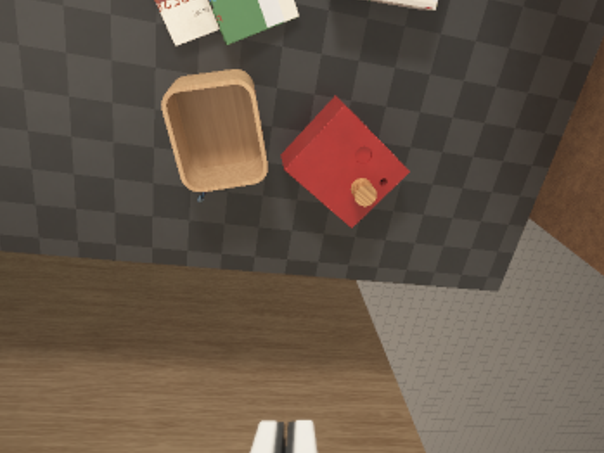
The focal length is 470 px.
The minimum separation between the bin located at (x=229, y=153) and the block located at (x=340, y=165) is 2 centimetres.
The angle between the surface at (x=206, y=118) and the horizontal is 0 deg.
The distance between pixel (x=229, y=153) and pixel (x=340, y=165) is 12 centimetres.
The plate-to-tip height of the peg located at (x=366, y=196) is 2 centimetres.
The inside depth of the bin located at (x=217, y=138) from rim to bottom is 6 centimetres.
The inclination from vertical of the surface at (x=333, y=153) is 90 deg.
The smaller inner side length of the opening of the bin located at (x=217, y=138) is 7 centimetres.
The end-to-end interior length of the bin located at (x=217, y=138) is 9 centimetres.
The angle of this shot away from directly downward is 26 deg.
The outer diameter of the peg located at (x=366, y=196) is 2 centimetres.
